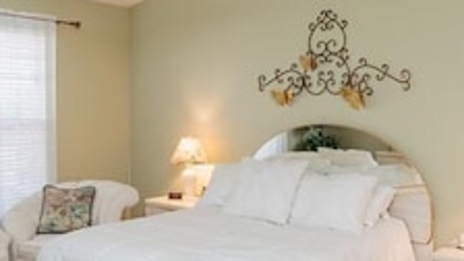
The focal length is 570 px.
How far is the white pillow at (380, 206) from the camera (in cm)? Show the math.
Edge pixels: (390, 184), (368, 228)
Actual span: about 31.2 cm
Apparent span = sqrt((390 - 368)^2 + (228 - 184)^2) = 49 px
Depth = focal length * actual span / apparent span = 570 * 31.2 / 49 = 362.9 cm
